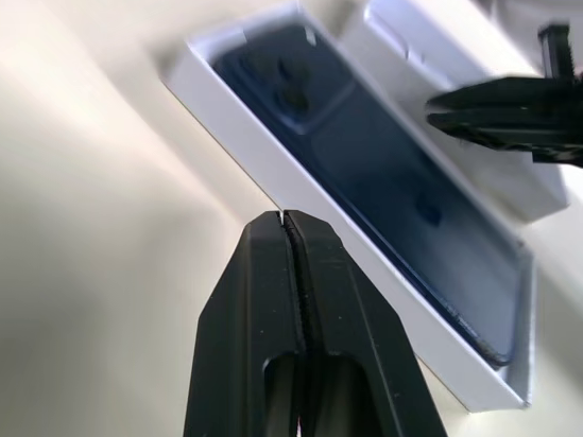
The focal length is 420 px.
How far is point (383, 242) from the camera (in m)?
0.15
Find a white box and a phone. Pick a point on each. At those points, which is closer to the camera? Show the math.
White box: pixel (482, 387), depth ≈ 14.9 cm
Phone: pixel (287, 73), depth ≈ 17.4 cm
Compare the depths: 14.9 < 17.4
Closer: white box
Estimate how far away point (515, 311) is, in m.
0.18
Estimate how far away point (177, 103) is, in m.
0.16
